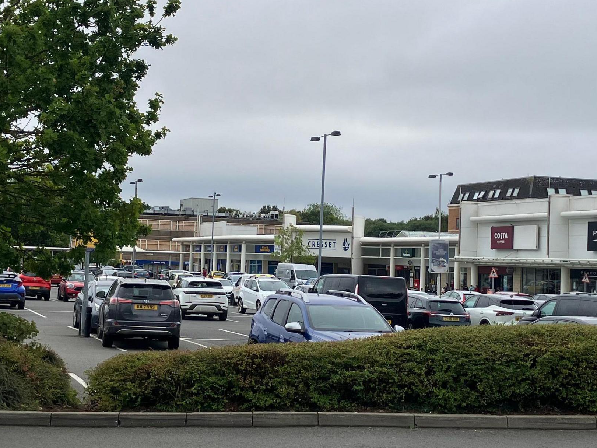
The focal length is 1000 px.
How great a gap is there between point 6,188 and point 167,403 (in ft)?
15.2

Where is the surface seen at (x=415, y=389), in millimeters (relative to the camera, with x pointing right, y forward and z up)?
(1400, 12003, -1960)

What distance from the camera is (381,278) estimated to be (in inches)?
1162

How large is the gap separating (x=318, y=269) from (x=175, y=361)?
150 ft

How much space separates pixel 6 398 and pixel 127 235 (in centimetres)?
381

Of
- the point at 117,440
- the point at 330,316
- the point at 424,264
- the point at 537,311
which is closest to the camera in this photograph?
the point at 117,440

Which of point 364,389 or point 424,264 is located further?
point 424,264

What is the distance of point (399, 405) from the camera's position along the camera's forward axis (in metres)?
12.1

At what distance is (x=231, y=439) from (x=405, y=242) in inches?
2641

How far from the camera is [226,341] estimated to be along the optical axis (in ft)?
86.0

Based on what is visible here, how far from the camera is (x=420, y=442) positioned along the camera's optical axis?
1071 cm

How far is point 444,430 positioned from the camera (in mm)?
11515

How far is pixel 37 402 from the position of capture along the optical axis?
1182 cm

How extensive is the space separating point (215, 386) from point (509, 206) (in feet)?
174

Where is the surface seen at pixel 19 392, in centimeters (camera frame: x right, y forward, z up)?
(-320, 1171, -194)

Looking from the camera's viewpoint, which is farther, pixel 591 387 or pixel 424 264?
pixel 424 264

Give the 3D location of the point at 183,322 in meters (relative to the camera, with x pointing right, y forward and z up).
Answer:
(-4.19, 36.82, -3.59)

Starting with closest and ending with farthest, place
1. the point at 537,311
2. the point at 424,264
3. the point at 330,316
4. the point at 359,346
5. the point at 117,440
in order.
the point at 117,440 → the point at 359,346 → the point at 330,316 → the point at 537,311 → the point at 424,264

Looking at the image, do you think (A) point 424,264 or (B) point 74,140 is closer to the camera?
(B) point 74,140

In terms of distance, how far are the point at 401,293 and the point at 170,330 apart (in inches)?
360

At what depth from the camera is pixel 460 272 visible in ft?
223

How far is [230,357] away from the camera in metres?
12.1

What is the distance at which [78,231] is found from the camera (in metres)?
14.4
